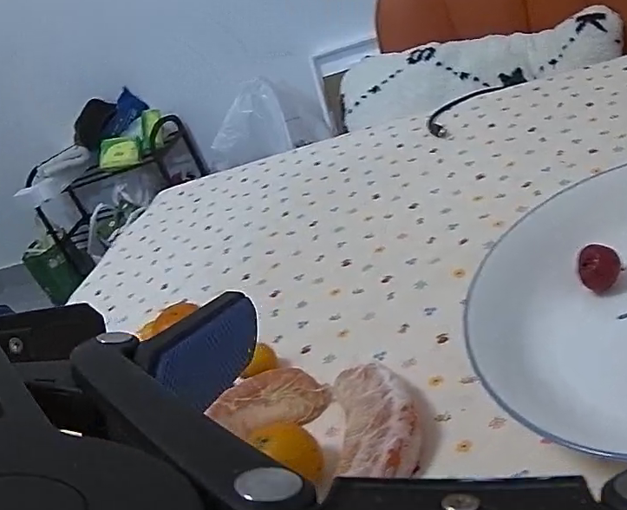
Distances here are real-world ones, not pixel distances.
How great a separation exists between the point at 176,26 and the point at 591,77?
1.658 m

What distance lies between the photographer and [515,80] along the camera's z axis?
885 mm

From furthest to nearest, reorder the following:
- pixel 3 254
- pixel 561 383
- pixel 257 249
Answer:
pixel 3 254 > pixel 257 249 > pixel 561 383

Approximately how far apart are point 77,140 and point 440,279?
1985 millimetres

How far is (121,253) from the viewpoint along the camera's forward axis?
0.658 meters

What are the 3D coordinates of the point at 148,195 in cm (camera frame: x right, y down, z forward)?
(-54.8, -17.9, 209.1)

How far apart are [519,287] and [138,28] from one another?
6.350ft

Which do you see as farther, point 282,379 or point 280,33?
point 280,33

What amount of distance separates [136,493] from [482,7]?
104.6 centimetres

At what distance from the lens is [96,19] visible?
1993mm

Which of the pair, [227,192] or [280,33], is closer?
[227,192]

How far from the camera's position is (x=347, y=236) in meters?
0.498

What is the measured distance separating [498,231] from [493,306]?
0.386ft

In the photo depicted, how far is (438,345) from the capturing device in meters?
0.358

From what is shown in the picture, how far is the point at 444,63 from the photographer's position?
3.080 feet

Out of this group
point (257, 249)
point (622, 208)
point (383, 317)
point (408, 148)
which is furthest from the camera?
point (408, 148)

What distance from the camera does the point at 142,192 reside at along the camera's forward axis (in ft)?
6.842

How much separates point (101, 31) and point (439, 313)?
197.1cm

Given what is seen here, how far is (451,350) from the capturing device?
13.79 inches

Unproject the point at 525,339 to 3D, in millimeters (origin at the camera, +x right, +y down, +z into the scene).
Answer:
(103, 44, 308)

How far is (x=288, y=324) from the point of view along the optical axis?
436 millimetres

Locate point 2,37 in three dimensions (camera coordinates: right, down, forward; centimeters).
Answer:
(-119.9, -72.9, 211.9)
